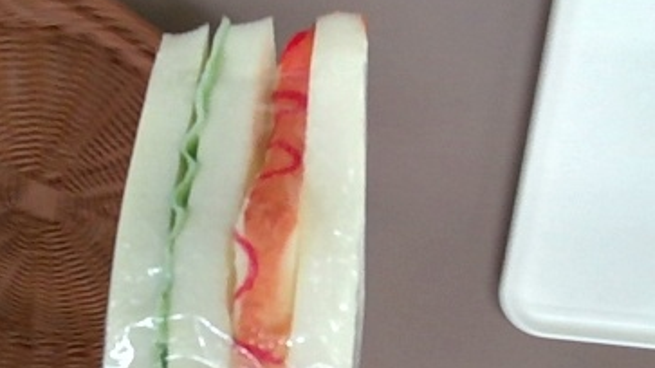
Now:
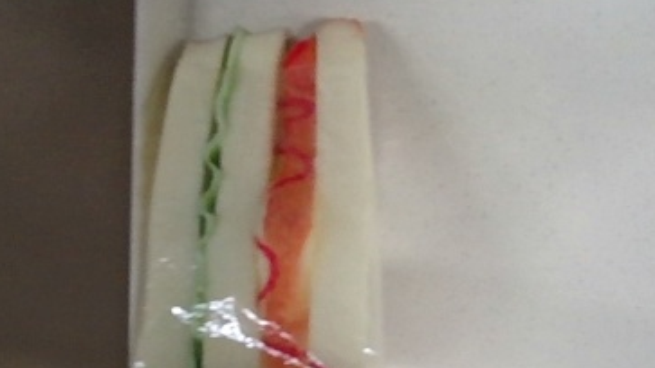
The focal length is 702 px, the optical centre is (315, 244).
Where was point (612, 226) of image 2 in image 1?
out of view
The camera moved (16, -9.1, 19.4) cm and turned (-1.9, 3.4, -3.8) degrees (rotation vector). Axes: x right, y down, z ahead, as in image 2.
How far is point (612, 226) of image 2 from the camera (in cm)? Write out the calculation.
In image 1: out of view, so can't triangulate
Depth ≈ 19.6 cm
